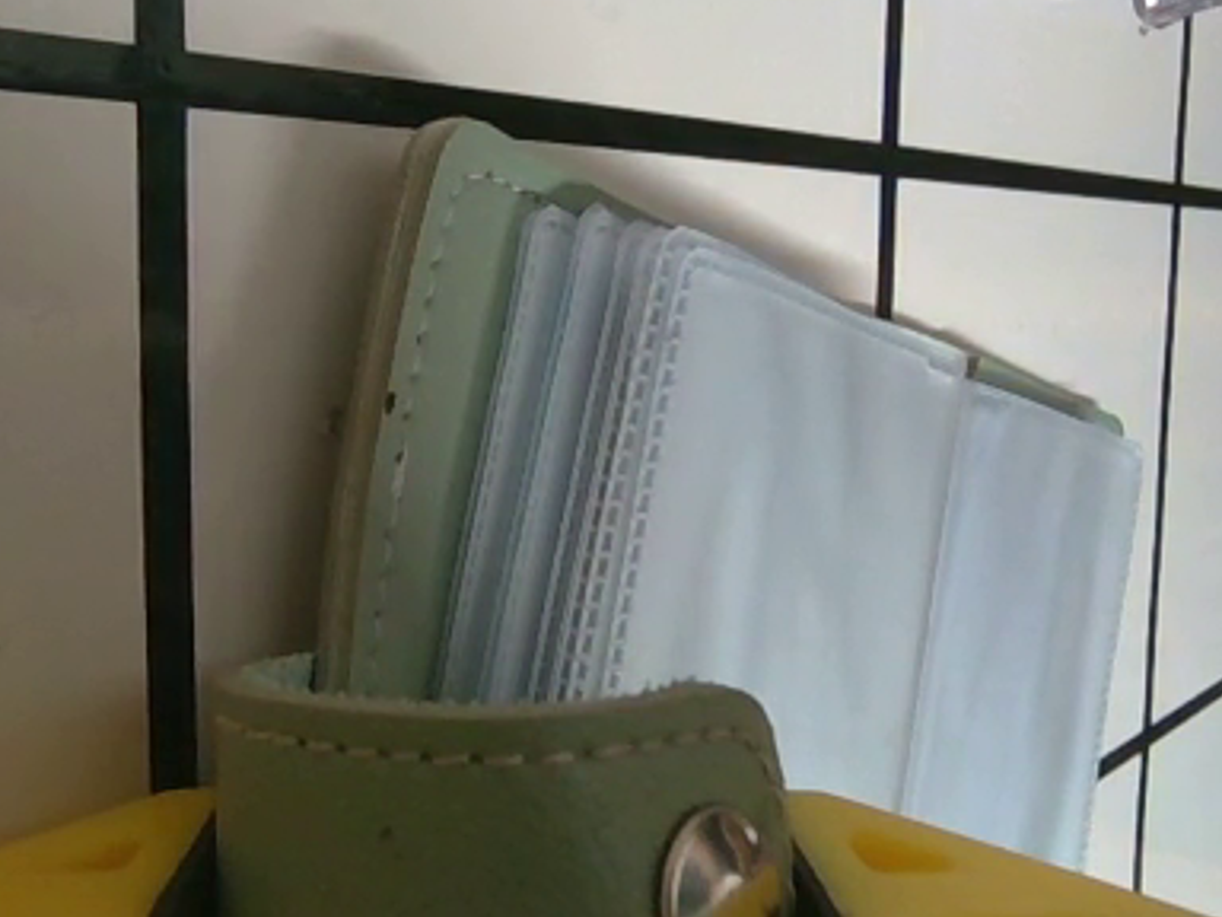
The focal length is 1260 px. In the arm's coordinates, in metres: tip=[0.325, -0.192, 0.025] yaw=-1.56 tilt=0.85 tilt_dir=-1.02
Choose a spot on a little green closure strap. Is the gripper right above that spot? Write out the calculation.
Little green closure strap: at (453, 893)
Going straight down, the gripper lands at: (355, 786)
Offset right in the image ≈ -0.018 m, ignoring height (the point only appears right of the landing spot because of the viewpoint)
Offset up in the image ≈ 0.007 m, ignoring height (the point only appears below the landing spot because of the viewpoint)
Image right, in the arm's axes = (cos(yaw), sin(yaw)) = (cos(-1.56), sin(-1.56)) = (0.011, -1.000)
Image up, in the arm's axes = (-sin(yaw), cos(yaw)) = (1.000, 0.011)
Move = offset right × image right + offset up × image up = -0.018 × (0.011, -1.000) + 0.007 × (1.000, 0.011) = (0.007, 0.018) m
Goal = tip + move = (0.325, -0.192) + (0.007, 0.018) = (0.332, -0.174) m
Distance to move = √(0.007² + 0.018²) = 0.019 m
Lined up (within 0.02 m)? 0.019 < 0.02, so yes
